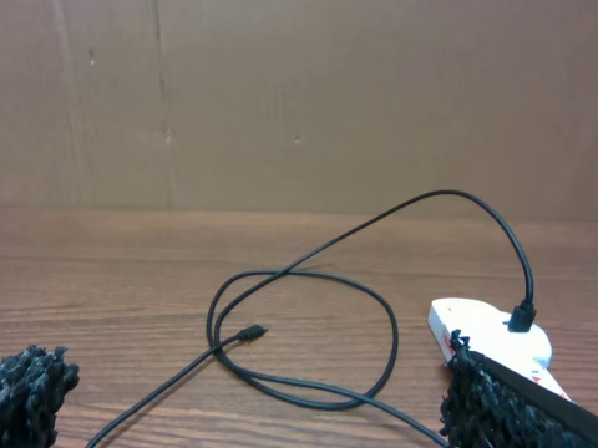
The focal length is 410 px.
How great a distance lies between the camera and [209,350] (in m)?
0.348

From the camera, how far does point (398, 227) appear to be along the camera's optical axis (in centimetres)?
60.6

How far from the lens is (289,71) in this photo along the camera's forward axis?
559mm

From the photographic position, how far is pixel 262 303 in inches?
16.68

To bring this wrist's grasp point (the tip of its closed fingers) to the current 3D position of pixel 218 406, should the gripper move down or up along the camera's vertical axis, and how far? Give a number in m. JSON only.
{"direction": "down", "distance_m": 0.105}

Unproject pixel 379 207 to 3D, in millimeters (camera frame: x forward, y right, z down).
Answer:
(642, 123, -26)

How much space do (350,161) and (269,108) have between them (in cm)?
14.2

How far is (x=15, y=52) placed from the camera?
53.4cm

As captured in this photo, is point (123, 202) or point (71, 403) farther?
point (123, 202)

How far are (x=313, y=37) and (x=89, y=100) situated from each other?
13.18 inches

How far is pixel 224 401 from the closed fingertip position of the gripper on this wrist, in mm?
241

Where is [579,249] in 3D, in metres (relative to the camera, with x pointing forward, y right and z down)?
(0.570, 0.370, 0.034)

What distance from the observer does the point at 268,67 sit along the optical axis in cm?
55.6

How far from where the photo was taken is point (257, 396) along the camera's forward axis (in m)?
0.315

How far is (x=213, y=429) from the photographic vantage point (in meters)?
0.285

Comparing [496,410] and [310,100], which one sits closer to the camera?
[496,410]

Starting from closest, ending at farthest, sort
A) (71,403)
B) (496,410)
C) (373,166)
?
(496,410), (71,403), (373,166)

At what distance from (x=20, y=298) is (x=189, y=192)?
28.6 centimetres

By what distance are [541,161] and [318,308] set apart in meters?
0.427

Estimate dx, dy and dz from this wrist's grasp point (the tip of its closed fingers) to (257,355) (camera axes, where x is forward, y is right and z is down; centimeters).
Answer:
(25.9, -2.7, 8.1)

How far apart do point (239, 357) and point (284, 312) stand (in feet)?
0.248

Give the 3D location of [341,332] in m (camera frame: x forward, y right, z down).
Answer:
(0.389, 0.040, 0.103)

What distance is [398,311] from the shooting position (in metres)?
0.423

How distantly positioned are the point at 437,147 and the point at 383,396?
40.0cm

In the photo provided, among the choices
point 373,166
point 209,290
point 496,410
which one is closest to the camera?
point 496,410

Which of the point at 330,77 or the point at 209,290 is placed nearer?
the point at 209,290

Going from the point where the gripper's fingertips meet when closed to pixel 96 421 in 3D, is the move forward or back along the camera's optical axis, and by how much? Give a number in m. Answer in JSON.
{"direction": "forward", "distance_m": 0.188}
